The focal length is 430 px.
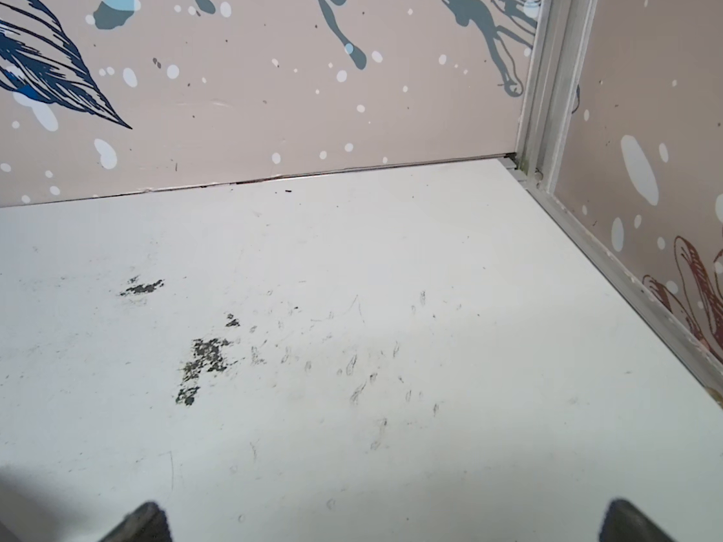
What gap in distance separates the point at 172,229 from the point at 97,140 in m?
0.145

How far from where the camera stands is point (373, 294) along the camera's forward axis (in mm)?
313

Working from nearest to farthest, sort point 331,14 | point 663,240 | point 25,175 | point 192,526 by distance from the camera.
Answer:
point 192,526, point 663,240, point 331,14, point 25,175

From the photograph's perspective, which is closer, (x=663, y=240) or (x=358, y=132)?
(x=663, y=240)

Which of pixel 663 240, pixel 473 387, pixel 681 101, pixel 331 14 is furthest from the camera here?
pixel 331 14

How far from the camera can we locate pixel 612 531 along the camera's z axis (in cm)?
8.3

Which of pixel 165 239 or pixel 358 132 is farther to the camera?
pixel 358 132

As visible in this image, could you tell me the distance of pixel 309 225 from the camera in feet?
1.260

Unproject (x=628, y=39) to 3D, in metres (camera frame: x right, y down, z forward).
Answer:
(0.225, -0.181, 0.354)

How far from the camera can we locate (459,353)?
0.878ft

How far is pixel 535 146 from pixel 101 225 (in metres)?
0.446

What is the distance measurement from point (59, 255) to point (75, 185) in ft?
0.439

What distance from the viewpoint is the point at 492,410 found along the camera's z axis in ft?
0.773

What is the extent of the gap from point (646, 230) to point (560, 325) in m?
0.151

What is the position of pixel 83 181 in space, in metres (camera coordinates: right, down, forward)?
(-0.282, -0.084, 0.461)

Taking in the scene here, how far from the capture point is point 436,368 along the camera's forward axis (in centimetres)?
26.0

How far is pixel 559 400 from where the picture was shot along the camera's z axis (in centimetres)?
23.8

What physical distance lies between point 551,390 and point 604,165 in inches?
10.15

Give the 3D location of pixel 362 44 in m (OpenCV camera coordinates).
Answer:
(0.002, -0.208, 0.433)

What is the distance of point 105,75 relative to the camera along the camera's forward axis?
0.418 meters

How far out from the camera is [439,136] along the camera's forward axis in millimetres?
494

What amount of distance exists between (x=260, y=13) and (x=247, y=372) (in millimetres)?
313

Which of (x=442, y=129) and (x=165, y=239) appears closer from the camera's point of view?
(x=165, y=239)
